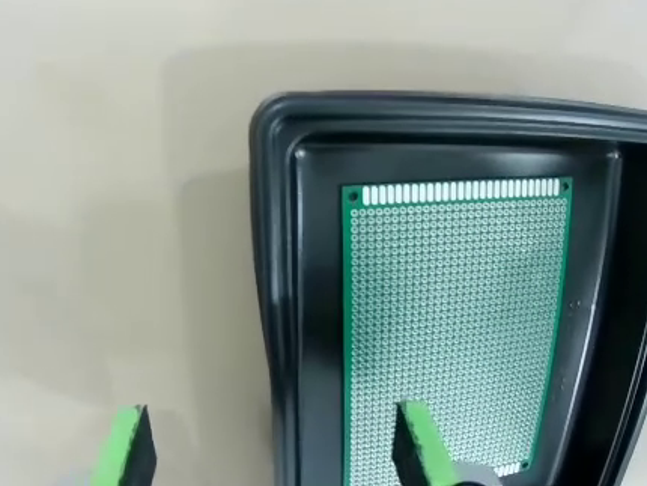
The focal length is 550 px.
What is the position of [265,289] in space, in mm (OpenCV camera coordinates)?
(-14, 12, 134)

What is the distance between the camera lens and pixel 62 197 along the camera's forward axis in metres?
0.145

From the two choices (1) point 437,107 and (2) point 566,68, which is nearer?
(1) point 437,107

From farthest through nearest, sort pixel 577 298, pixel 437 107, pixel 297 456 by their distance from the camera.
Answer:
pixel 577 298 > pixel 297 456 > pixel 437 107

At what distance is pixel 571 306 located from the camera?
187 millimetres

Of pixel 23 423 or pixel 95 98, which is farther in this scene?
pixel 23 423

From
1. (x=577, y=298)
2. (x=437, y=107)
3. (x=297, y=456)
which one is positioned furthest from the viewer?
(x=577, y=298)

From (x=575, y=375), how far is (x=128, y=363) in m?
0.166

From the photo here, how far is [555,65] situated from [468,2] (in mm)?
37

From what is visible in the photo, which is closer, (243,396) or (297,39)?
(297,39)

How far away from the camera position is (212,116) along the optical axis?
14.8 centimetres

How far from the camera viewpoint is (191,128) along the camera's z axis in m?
0.148

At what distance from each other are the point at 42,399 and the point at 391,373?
0.391 ft

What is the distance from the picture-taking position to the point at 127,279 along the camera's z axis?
0.155 meters

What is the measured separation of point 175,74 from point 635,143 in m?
0.149

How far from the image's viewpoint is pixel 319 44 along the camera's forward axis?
0.149 meters

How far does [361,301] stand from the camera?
0.560 ft

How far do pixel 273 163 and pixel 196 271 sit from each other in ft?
0.164

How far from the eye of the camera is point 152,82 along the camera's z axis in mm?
142

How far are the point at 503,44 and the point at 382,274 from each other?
0.083 metres

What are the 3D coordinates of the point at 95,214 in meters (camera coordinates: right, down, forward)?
(-0.066, -0.009, 0.148)

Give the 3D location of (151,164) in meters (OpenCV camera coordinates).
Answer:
(-0.049, -0.023, 0.148)

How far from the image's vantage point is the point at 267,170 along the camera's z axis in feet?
0.415
